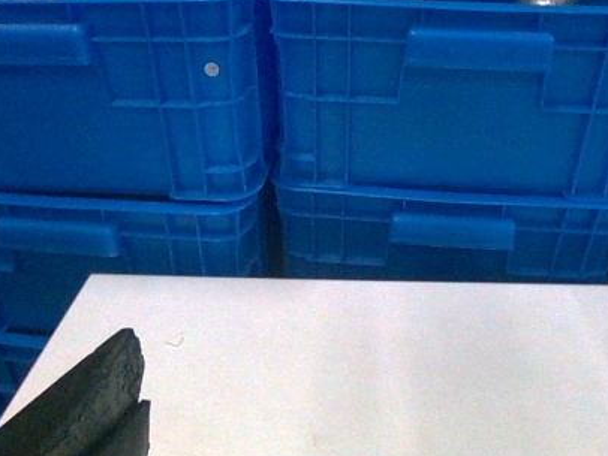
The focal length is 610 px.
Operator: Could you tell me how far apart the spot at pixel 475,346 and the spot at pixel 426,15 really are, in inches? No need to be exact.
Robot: 9 inches
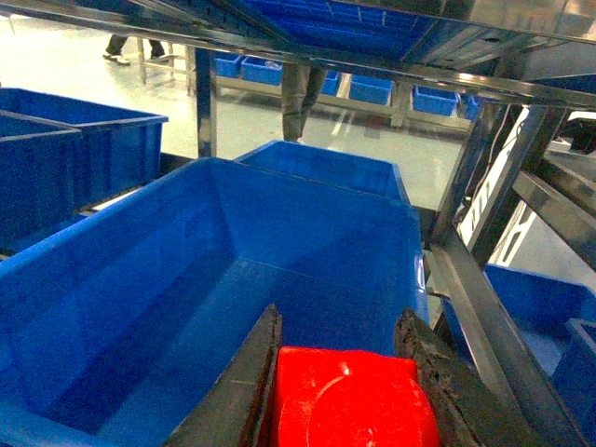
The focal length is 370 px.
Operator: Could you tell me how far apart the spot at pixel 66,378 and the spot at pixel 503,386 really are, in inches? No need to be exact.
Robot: 21 inches
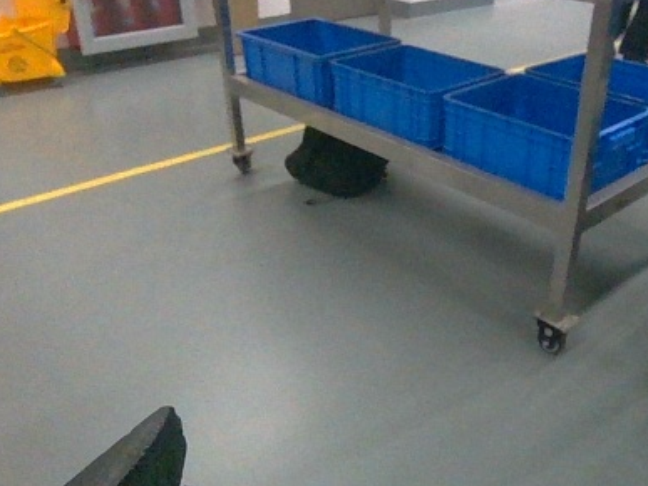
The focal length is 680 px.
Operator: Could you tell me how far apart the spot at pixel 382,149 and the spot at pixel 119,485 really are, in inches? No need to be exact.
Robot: 74 inches
